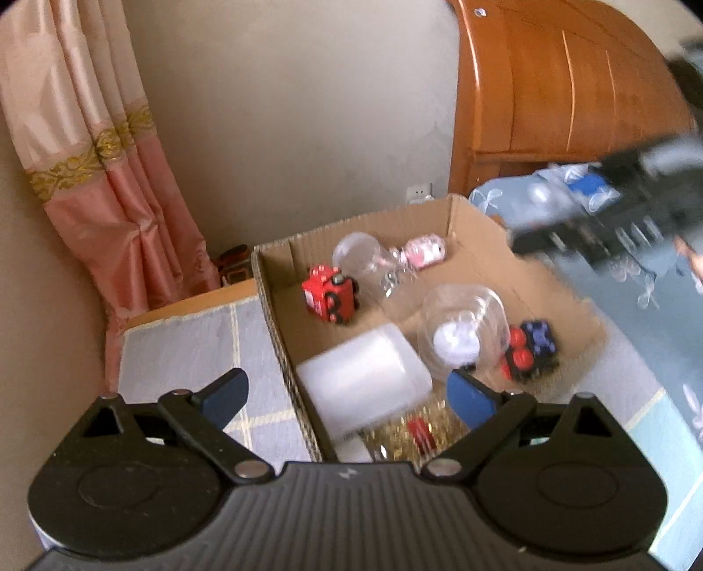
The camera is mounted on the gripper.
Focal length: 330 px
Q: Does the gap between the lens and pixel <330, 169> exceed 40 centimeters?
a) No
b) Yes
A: b
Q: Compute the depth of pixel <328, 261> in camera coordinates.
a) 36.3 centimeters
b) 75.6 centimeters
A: a
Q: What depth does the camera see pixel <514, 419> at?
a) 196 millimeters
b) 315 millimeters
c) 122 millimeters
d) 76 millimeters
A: d
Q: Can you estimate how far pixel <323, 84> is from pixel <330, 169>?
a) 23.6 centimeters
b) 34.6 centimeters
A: a
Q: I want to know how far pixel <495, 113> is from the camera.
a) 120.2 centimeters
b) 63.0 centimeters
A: b
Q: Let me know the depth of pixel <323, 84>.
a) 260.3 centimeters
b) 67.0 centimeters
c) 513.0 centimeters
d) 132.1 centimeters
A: b
